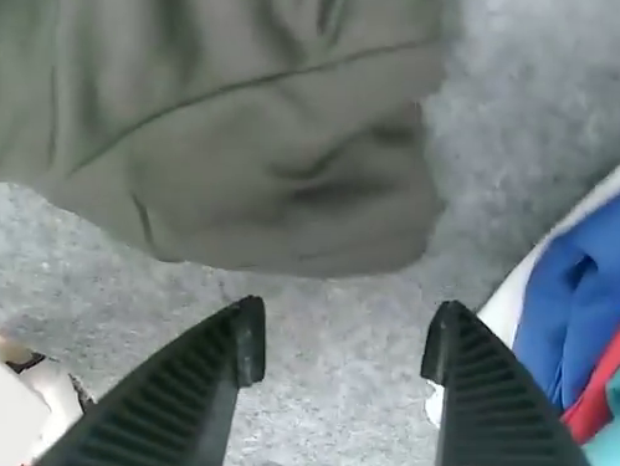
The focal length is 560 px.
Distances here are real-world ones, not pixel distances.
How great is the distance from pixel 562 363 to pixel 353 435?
110 mm

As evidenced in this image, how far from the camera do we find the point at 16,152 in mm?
202

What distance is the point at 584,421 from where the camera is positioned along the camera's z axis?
18.4 centimetres

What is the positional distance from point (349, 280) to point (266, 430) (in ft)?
0.31

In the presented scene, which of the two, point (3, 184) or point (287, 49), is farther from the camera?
point (3, 184)

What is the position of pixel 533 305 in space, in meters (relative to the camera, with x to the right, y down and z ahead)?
(0.071, 0.023, 0.178)

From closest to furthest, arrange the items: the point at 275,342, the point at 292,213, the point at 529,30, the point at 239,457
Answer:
the point at 529,30 → the point at 292,213 → the point at 275,342 → the point at 239,457

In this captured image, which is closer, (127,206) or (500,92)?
(500,92)

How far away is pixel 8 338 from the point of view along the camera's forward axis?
24.3 cm

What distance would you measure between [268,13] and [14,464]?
19.4 cm

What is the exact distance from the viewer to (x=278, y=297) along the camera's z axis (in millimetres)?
225

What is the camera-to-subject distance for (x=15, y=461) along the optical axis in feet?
0.72

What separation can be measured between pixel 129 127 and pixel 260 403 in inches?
5.32

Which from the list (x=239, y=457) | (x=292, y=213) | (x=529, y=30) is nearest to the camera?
(x=529, y=30)

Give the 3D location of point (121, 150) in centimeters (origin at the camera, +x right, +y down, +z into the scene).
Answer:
(-6.7, -2.9, 19.9)

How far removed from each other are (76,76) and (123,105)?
1.7 centimetres

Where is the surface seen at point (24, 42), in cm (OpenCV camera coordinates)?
(-9.3, -6.2, 18.3)

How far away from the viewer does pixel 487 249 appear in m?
0.21

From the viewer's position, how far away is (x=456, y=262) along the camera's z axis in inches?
8.33

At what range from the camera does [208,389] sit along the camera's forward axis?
102mm

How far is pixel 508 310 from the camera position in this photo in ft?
0.65

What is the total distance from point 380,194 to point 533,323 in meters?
0.07
